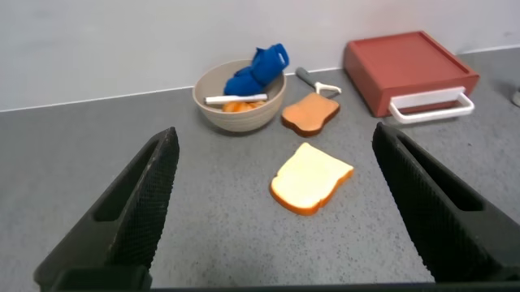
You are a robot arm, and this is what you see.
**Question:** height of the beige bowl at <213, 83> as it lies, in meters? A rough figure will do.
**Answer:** roughly 0.10 m

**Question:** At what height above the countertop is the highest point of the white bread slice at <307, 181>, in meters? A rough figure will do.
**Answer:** roughly 0.02 m

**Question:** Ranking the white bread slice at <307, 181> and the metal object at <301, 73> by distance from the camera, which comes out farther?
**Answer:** the metal object

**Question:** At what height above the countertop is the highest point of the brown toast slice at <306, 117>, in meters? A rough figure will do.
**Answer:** roughly 0.03 m

